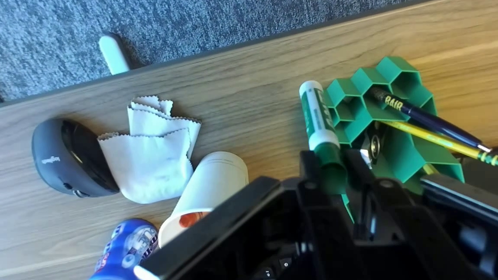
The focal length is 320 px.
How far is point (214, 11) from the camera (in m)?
0.971
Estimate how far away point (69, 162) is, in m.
0.317
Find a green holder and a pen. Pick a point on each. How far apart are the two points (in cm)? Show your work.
Green holder: at (407, 152), depth: about 28.1 cm
Pen: at (431, 121), depth: about 24.8 cm
Difference across the image: about 2.6 cm
Depth difference = 28.1 - 24.8 = 3.3 cm
Straight-line distance = sqrt(difference across the image^2 + depth difference^2) = sqrt(2.6^2 + 3.3^2) = 4.2 cm
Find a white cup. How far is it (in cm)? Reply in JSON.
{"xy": [218, 180], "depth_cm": 29.9}
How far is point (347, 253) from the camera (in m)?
0.080
